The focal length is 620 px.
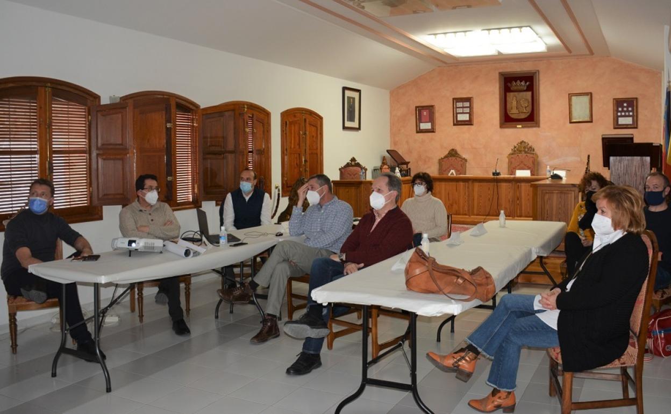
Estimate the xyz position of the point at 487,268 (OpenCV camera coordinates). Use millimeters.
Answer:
(939, 379, 3822)

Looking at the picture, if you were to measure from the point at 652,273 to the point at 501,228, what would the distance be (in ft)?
9.46

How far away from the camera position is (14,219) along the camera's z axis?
4.68 m

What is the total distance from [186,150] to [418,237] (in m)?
3.04

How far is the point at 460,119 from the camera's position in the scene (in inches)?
483

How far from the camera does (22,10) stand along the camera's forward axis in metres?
5.41

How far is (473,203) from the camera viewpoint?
11.8m

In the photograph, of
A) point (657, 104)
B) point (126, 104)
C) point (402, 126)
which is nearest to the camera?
point (126, 104)

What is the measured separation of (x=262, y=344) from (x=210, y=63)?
4.13 m

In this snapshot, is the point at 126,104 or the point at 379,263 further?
the point at 126,104

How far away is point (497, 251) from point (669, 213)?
1.58 meters

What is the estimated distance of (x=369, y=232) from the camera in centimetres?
458

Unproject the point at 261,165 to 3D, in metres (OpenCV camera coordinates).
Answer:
(-0.99, -0.55, 8.25)

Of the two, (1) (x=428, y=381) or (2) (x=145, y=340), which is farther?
(2) (x=145, y=340)

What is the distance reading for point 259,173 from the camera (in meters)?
8.28

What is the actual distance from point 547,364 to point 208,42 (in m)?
5.34

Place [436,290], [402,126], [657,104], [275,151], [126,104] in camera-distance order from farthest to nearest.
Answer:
1. [402,126]
2. [657,104]
3. [275,151]
4. [126,104]
5. [436,290]

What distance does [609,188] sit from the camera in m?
3.22

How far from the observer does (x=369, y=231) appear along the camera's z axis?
4.59m

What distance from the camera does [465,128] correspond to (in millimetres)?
12266

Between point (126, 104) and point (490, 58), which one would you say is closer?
point (126, 104)

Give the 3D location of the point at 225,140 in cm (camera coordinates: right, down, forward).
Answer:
(-137, -83, 772)

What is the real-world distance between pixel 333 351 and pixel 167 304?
6.92 feet
